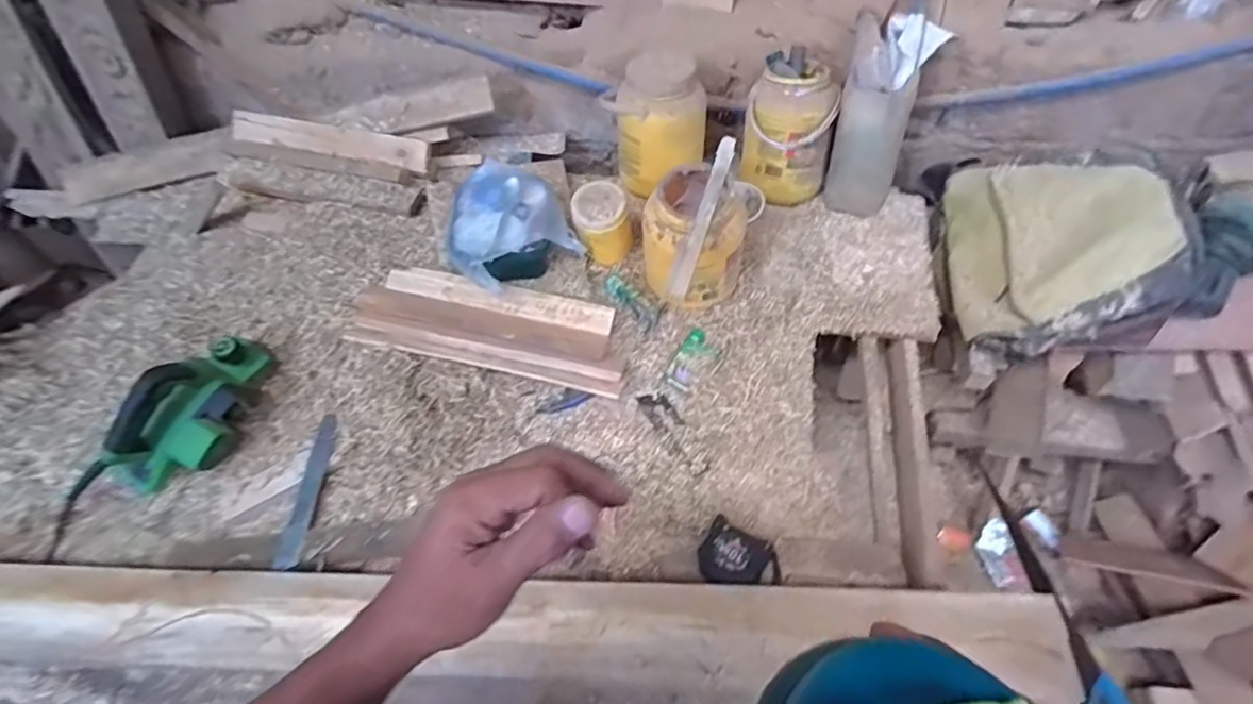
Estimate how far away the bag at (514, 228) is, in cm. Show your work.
Opposite edges: (455, 192), (584, 253)
Real size: about 24.2 cm
Size in pixels = sqrt((584 - 455)^2 + (253 - 192)^2) = 143 px
Focal length: about 600 px
Depth = focal length * real size / size in pixels = 600 * 24.2 / 143 = 101.5 cm
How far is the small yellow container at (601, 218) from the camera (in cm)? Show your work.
Opposite edges: (601, 179), (601, 266)
Real size: about 14.8 cm
Size in pixels = 266 - 179 = 87 px
Depth = focal length * real size / size in pixels = 600 * 14.8 / 87 = 102.1 cm
